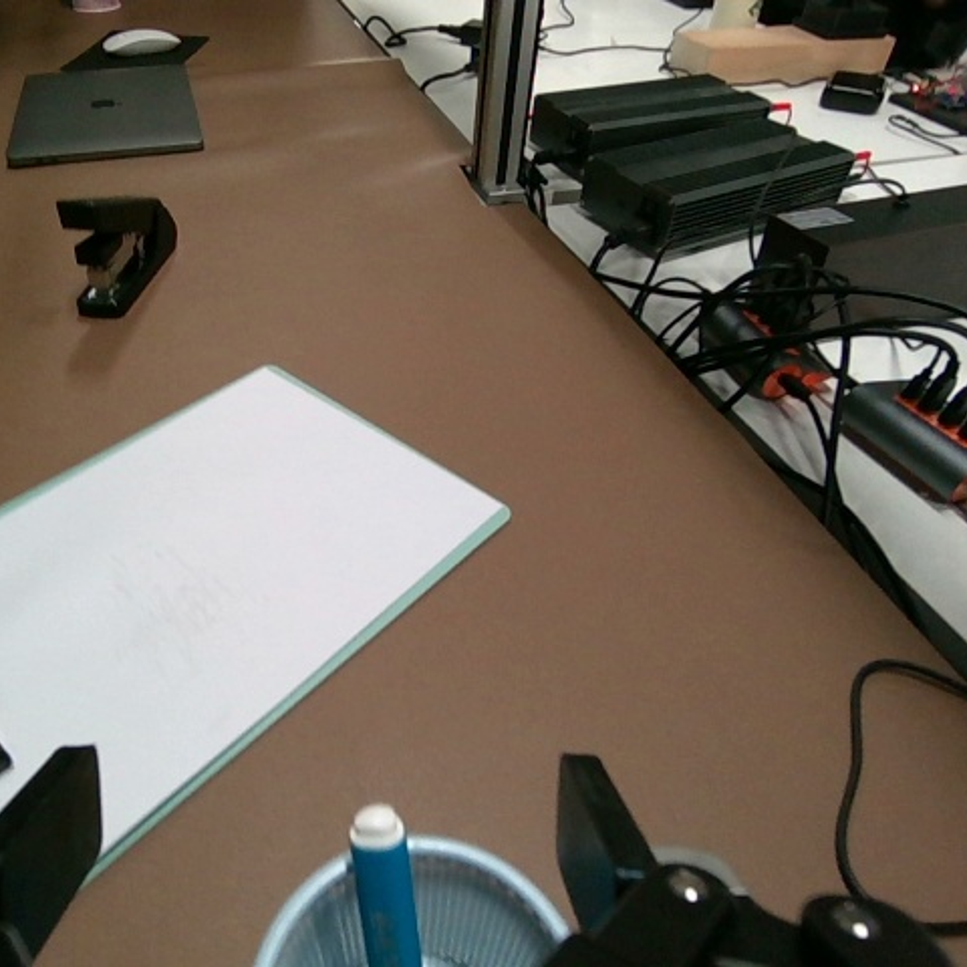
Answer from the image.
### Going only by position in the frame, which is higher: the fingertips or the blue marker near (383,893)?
the fingertips

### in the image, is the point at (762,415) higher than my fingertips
yes

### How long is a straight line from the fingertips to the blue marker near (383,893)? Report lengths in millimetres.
65

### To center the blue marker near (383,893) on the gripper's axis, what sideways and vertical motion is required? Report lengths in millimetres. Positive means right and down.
(10, 53)

